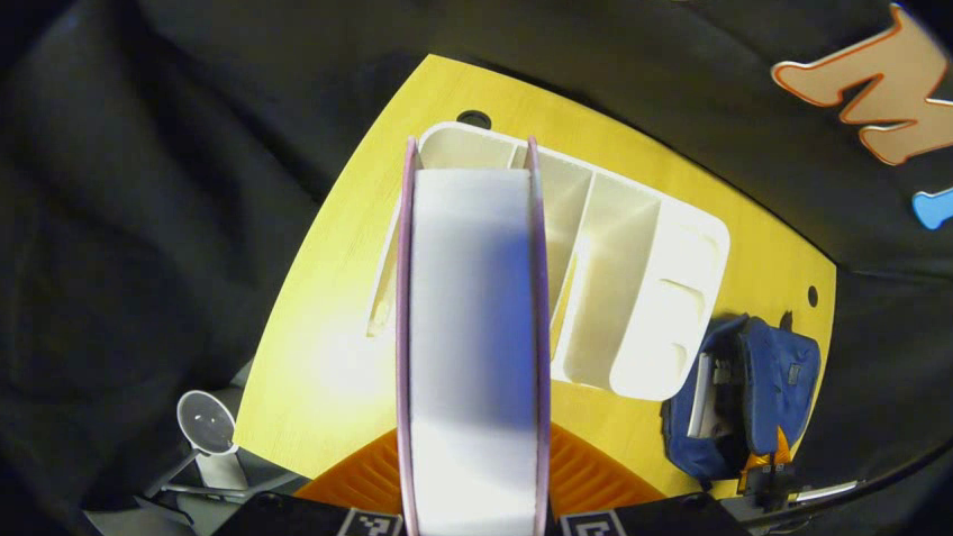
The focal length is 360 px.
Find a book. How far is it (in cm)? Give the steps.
Location: (471, 348)
Opposite edges: (397, 387), (550, 387)
Apparent size = 550 - 397 = 153 px
True size: about 4.1 cm
Depth = focal length * true size / apparent size = 360 * 4.1 / 153 = 9.6 cm
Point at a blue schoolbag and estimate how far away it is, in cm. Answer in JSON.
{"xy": [758, 388], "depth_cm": 38.5}
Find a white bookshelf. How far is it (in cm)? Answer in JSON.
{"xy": [634, 281], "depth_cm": 36.9}
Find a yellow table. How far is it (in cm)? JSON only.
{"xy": [325, 371], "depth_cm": 43.1}
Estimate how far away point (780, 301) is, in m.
0.566
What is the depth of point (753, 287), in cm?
55.8
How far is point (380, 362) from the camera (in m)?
0.449
